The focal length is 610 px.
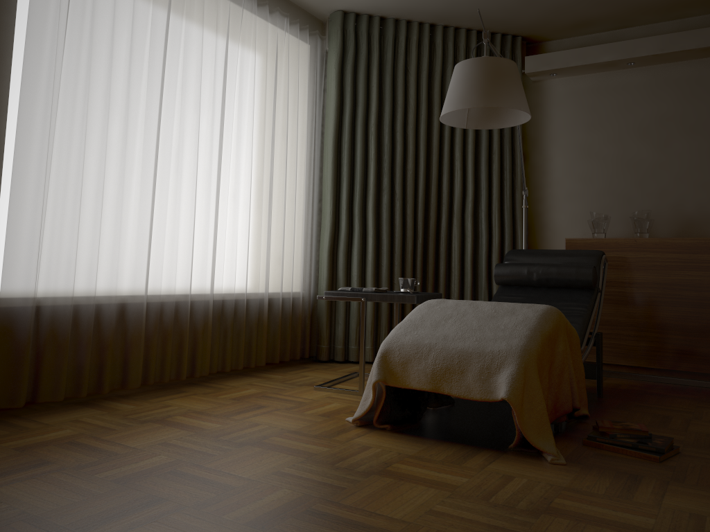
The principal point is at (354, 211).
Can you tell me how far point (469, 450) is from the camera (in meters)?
2.20

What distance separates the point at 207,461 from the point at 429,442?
2.67 feet

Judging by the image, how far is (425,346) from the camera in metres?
2.39

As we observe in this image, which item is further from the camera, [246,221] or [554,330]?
[246,221]

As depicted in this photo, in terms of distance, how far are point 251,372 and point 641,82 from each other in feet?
11.1

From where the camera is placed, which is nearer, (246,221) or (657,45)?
(246,221)

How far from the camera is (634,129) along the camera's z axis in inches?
174

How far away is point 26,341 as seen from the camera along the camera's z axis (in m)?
2.48

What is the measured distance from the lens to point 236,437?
228cm

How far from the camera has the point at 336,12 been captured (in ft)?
14.3

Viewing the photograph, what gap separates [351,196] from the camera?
4.34m

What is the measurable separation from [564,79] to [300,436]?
355 centimetres

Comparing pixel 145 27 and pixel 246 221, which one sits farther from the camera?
pixel 246 221

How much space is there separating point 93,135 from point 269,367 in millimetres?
1853

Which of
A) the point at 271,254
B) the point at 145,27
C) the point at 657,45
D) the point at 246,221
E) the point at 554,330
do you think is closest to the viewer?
the point at 554,330

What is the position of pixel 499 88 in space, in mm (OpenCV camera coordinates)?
(682, -579, 2890)

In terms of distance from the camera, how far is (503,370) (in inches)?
86.2

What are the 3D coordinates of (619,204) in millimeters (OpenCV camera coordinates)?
(1910, -45, 4421)

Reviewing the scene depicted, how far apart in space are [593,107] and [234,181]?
108 inches

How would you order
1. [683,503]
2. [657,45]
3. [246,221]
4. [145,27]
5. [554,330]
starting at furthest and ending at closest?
[657,45], [246,221], [145,27], [554,330], [683,503]

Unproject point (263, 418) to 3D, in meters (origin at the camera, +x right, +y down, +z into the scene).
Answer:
(-0.39, 0.88, 2.59)

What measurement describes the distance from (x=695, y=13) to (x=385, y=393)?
3.54m

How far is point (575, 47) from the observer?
4.70m
